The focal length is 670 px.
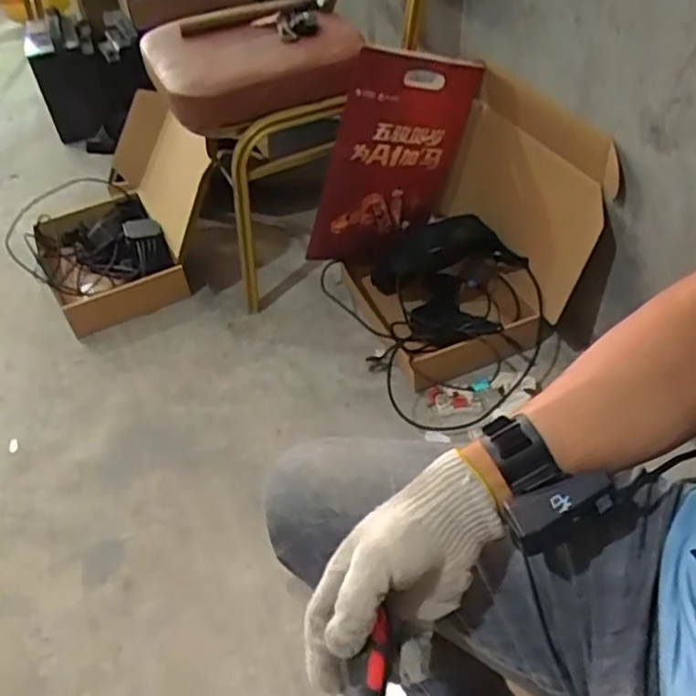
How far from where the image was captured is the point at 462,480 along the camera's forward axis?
455 mm

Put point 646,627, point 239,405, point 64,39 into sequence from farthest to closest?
1. point 64,39
2. point 239,405
3. point 646,627

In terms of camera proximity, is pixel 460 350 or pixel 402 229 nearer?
pixel 460 350

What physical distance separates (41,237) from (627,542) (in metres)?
1.20

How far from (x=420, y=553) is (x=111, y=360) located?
0.93 meters

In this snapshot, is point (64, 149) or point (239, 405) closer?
point (239, 405)

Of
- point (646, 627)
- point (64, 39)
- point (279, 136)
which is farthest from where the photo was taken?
point (64, 39)

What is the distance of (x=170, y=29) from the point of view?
1124 millimetres

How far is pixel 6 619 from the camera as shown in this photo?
98.2 cm

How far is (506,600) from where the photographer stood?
49.1cm

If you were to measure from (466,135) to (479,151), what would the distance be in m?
0.07

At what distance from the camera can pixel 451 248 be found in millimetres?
1201

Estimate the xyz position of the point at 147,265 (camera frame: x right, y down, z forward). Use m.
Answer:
(-0.393, -0.162, 1.304)

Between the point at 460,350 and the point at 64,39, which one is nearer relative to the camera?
the point at 460,350

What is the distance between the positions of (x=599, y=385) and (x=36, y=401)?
3.417 feet

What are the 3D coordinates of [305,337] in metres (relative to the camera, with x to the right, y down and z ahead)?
(-0.084, -0.021, 1.319)

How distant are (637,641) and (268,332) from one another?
99.3 cm

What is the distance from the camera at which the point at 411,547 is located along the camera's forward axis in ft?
1.43

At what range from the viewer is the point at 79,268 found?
1284 millimetres

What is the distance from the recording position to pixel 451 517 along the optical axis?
44.7 centimetres

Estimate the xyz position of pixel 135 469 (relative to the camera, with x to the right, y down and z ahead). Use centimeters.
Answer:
(-35.3, 20.3, 110.5)

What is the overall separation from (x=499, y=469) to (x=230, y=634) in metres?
0.64

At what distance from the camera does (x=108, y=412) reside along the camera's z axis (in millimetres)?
1145
